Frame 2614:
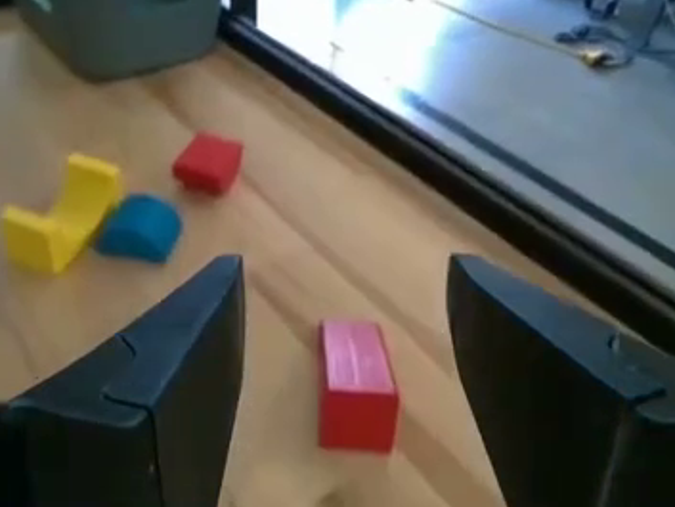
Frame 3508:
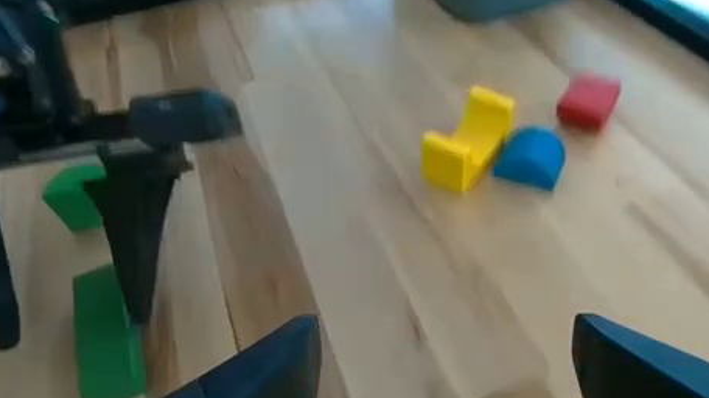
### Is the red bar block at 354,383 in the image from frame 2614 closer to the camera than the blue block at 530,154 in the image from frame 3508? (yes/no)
yes

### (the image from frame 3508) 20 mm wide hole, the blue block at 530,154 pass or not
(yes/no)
no

